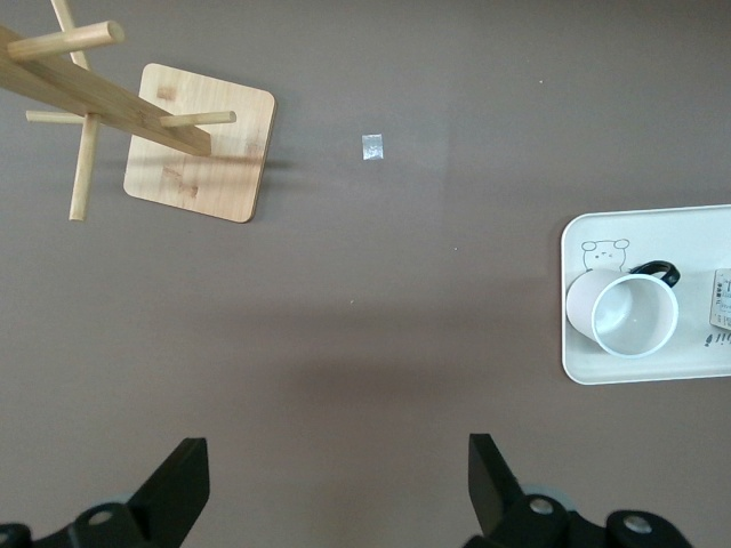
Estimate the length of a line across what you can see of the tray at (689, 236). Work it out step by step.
True size ≈ 22.0 cm
Opposite edges: (645, 210), (647, 380)
Size in the image = √((647 - 645)² + (380 - 210)²) = 170 px
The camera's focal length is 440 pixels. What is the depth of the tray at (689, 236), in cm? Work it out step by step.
Depth = focal length × true size / size in the image = 440 × 22.0 / 170 = 56.9 cm
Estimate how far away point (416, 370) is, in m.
0.57
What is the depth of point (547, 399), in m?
0.58
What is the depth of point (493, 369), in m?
0.57
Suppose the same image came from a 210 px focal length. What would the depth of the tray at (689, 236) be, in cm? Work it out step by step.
Depth = focal length × true size / size in the image = 210 × 22.0 / 170 = 27.2 cm
